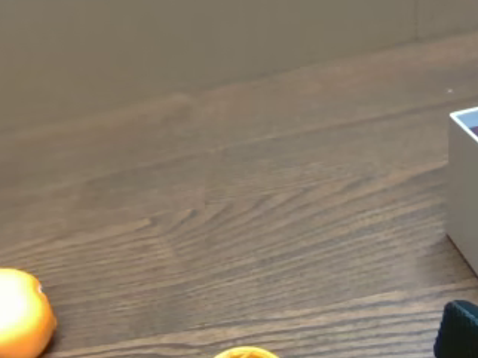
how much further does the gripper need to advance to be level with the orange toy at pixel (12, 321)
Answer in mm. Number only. 135
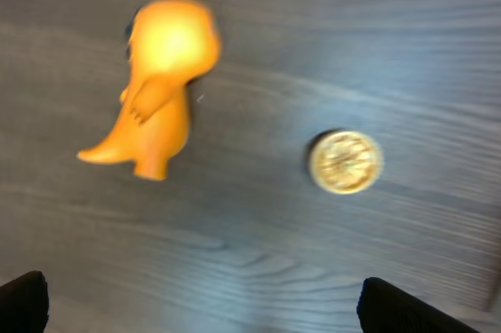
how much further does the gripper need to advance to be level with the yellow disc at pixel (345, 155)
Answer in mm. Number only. 159
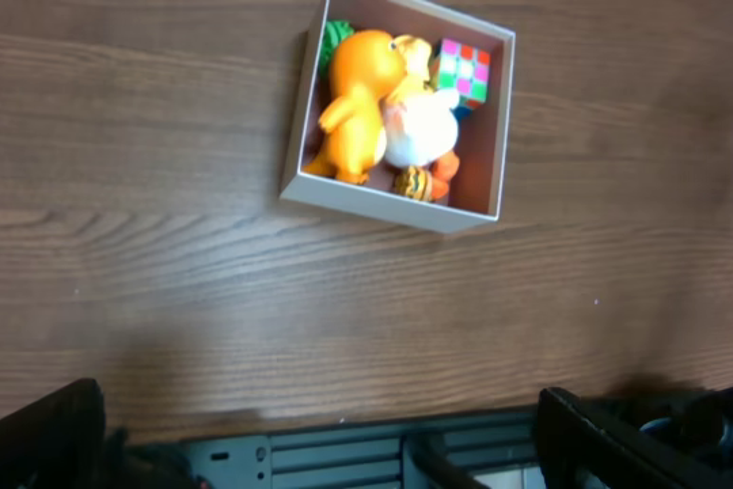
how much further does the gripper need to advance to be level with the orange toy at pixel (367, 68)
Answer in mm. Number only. 344
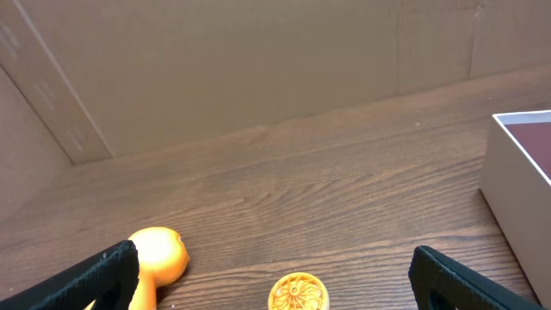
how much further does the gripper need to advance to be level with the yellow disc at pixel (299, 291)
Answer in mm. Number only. 91
